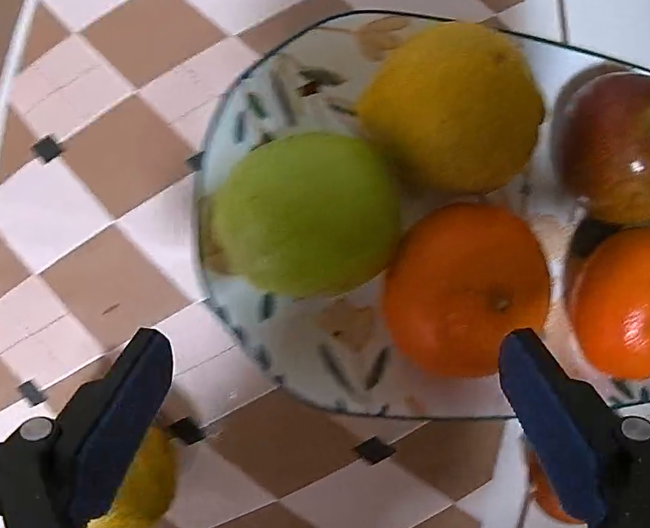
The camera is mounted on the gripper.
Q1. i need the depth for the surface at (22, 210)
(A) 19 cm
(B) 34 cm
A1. A

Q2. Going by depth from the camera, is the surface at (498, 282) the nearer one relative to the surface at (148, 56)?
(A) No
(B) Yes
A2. B

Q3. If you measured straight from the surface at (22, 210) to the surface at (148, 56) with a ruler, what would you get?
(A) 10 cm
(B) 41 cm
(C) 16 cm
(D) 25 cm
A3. A

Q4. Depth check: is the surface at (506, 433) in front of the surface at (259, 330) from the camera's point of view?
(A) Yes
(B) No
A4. B

